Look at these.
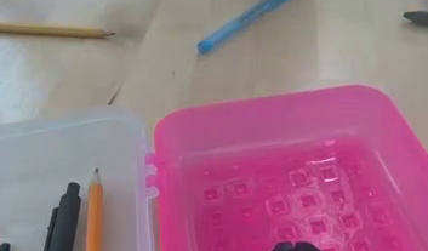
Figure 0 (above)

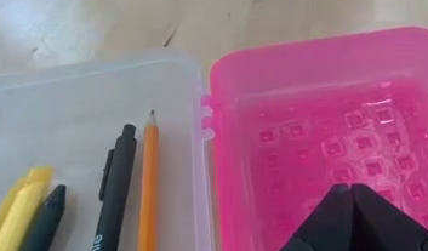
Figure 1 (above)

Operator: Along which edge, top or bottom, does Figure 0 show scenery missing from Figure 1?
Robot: top
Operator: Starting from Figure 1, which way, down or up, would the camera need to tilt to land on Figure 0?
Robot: up
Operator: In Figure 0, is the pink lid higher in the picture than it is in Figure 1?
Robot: no
